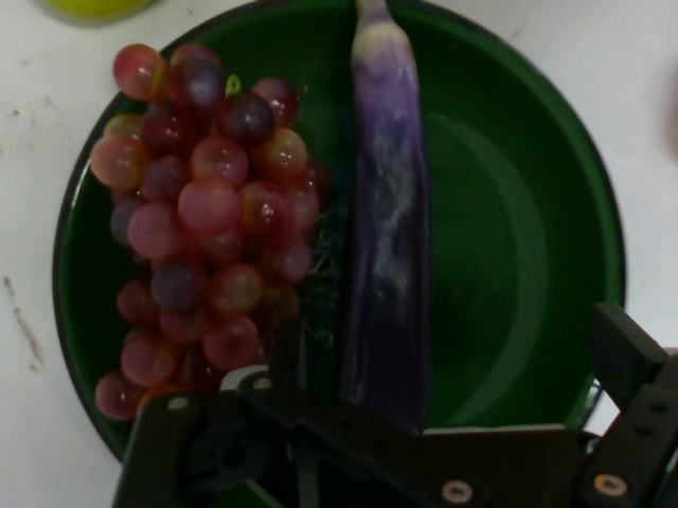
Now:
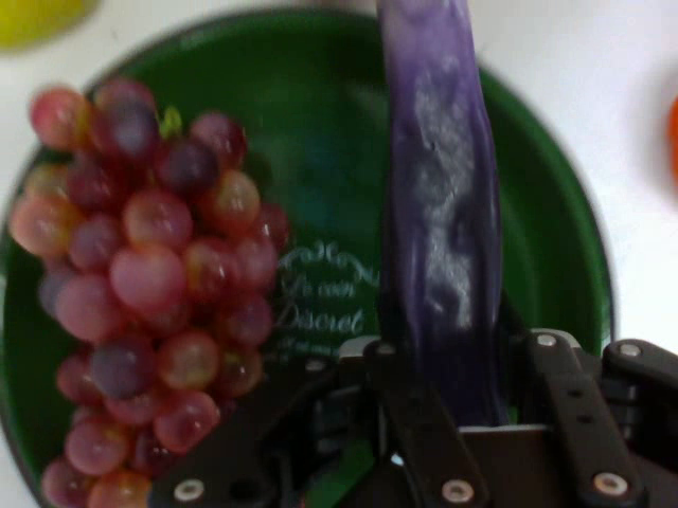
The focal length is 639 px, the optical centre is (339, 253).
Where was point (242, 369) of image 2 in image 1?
[281, 302]
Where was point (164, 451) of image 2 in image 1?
[207, 369]
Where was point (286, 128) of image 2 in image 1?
[333, 99]
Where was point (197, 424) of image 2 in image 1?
[240, 344]
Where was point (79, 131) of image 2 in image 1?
[156, 84]
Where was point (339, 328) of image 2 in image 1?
hidden
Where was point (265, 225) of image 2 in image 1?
[309, 181]
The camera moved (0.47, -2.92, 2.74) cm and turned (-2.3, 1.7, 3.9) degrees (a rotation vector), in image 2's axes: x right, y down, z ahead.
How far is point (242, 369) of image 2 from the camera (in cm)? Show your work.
In image 1: (281, 302)
Lens distortion: small
With the camera's turn undone = (281, 302) rotated by (2.3, -1.7, -3.9) degrees = (265, 281)
Shift in y = 281 - 369 = -88 px
Pixels from centre = 281 - 253 = 28 px
Depth = (focal length * move down - pixels from centre * move ahead) / shift = (639 * (-2.92) - 28 * 2.74) / (-88) = (-1865.88 - 76.72) / (-88) = -1942.6 / (-88) = 22.1 cm
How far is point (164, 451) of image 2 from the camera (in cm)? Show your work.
In image 1: (207, 369)
Lens distortion: small
With the camera's turn undone = (207, 369) rotated by (2.3, -1.7, -3.9) degrees = (195, 353)
Shift in y = 353 - 451 = -98 px
Pixels from centre = 353 - 253 = 100 px
Depth = (focal length * move down - pixels from centre * move ahead) / shift = (639 * (-2.92) - 100 * 2.74) / (-98) = (-1865.88 - 274) / (-98) = -2139.88 / (-98) = 21.8 cm
